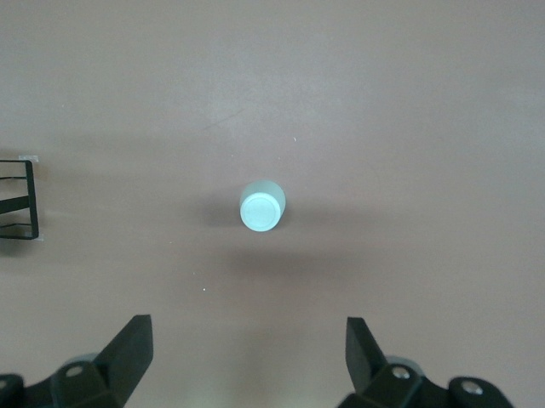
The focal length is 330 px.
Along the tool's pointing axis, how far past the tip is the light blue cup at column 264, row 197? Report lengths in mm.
around 301mm

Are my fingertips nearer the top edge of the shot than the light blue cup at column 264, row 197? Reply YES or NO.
NO

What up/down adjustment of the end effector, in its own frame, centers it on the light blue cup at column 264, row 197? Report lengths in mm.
36mm up

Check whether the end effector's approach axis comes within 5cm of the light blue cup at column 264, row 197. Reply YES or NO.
YES

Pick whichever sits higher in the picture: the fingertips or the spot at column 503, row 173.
the spot at column 503, row 173

